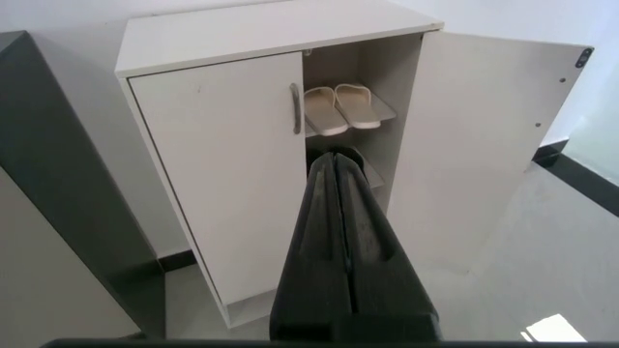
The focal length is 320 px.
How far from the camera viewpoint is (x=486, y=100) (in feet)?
2.14

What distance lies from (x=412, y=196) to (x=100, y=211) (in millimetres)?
749

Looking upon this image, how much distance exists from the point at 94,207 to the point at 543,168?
1781 millimetres

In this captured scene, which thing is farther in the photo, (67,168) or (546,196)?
(546,196)

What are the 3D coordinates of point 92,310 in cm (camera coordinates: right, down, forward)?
(-46.1, 28.3, 67.2)

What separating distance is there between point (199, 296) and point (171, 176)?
59.4 cm

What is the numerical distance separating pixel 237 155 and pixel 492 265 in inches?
41.37

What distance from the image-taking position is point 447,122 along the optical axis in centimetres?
69.0

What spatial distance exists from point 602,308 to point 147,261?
1485 mm

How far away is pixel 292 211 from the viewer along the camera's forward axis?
0.71 metres

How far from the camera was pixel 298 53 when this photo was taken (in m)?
0.50

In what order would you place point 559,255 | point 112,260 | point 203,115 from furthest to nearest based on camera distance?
point 559,255 > point 112,260 > point 203,115

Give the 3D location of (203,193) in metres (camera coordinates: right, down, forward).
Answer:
(-0.195, 0.029, 0.592)

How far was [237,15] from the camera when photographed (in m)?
0.60

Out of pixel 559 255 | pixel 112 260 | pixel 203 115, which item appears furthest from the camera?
pixel 559 255

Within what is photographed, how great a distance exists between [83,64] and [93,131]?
15.6cm

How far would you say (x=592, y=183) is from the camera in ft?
5.02

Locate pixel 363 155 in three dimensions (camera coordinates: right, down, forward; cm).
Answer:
(16.0, -6.8, 92.5)

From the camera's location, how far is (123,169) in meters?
0.81

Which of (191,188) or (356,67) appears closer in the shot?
(191,188)

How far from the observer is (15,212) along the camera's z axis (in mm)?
485

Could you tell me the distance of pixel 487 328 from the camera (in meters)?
1.00

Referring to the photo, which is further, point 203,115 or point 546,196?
point 546,196
